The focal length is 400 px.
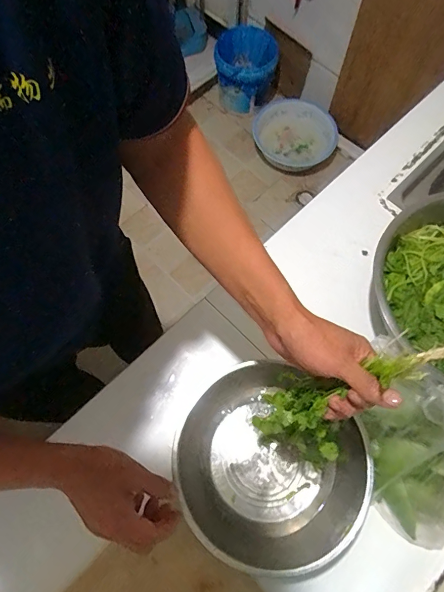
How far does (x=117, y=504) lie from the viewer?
40.3 cm

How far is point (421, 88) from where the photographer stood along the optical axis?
4.363 feet

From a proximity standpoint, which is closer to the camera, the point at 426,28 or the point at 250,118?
the point at 426,28

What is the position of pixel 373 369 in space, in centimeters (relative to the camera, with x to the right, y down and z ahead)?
(14.4, 7.0, 37.7)

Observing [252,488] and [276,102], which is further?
[276,102]

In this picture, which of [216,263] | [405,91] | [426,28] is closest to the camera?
[216,263]

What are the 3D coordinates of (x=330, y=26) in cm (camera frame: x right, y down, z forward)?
(39.4, -97.9, 143.9)

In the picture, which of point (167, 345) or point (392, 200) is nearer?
point (167, 345)

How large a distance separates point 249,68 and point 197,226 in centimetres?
144.5

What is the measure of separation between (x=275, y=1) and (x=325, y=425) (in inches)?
65.54

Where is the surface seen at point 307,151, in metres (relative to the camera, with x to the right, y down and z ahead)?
(0.367, -0.620, 1.693)

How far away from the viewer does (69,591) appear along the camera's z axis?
0.531 metres

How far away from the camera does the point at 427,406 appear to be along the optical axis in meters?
0.475

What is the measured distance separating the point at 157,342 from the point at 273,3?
59.52 inches

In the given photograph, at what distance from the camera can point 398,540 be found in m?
0.596

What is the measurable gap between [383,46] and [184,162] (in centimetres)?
132.4

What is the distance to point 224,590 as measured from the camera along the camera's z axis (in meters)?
0.520

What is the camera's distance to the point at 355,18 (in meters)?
1.350

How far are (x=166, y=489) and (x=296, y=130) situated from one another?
1623mm

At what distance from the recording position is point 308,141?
66.77 inches

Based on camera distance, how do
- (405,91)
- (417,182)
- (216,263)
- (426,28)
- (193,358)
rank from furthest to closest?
(405,91) > (426,28) > (417,182) > (193,358) > (216,263)

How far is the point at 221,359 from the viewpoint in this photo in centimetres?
66.0

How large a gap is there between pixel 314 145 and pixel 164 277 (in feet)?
2.805
